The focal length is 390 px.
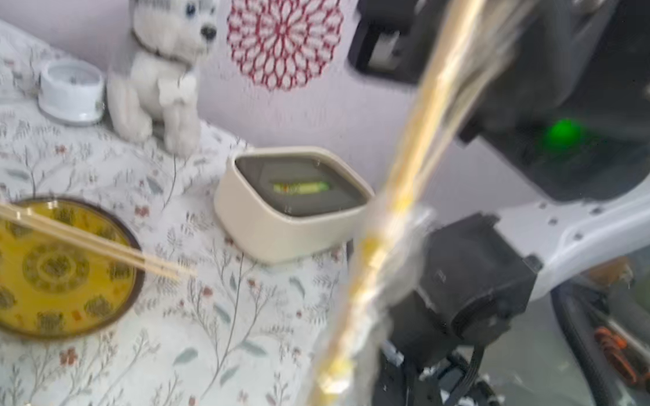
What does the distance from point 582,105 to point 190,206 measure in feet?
1.238

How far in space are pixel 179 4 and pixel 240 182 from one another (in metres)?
0.200

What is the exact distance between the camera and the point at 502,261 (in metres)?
0.361

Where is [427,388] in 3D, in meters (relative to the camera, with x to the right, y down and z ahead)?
(0.089, 0.165, 0.409)

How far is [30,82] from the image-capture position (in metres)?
0.443

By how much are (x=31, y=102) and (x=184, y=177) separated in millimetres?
216

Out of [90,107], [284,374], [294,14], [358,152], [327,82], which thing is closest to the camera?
[284,374]

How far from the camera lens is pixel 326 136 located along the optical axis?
677 millimetres

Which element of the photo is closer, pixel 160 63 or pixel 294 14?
pixel 160 63

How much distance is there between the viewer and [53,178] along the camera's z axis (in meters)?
0.355

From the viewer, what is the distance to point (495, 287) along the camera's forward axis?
13.82 inches

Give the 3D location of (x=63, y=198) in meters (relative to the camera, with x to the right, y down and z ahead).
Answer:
(-0.260, -0.005, 0.338)

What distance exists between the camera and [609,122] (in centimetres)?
13.7

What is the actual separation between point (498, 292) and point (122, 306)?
11.70 inches

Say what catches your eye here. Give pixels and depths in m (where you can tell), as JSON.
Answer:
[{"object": "packaging", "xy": [373, 300]}, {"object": "yellow plate", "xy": [40, 312], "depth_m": 0.255}]

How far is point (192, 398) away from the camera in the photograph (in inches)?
10.97

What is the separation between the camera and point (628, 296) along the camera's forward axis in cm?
73.2

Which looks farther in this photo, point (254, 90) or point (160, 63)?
point (254, 90)
